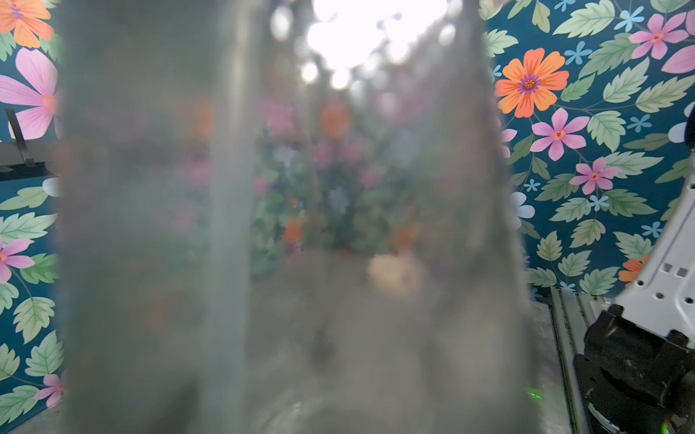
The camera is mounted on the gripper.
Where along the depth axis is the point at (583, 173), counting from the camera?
It's roughly 0.490 m from the lens.
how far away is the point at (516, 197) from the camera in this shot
That's 0.565 m.
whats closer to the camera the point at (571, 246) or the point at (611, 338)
It looks like the point at (611, 338) is nearer.
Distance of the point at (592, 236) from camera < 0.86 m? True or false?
True.
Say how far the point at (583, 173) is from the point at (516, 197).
Looks like 0.118 m.
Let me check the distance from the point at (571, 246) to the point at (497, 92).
Around 0.358 m.
